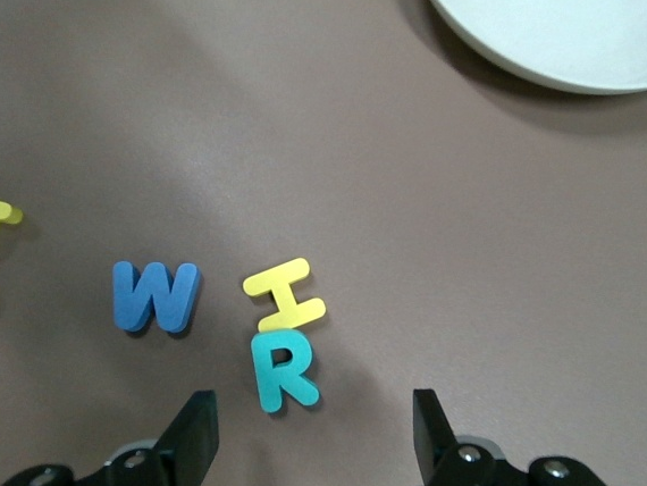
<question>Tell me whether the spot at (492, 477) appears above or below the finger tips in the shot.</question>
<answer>below</answer>
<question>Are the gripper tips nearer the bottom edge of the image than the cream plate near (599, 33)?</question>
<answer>yes</answer>
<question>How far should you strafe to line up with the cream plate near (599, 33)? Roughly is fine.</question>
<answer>right: 16 cm</answer>
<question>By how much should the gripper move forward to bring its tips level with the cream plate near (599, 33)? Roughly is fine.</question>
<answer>11 cm</answer>
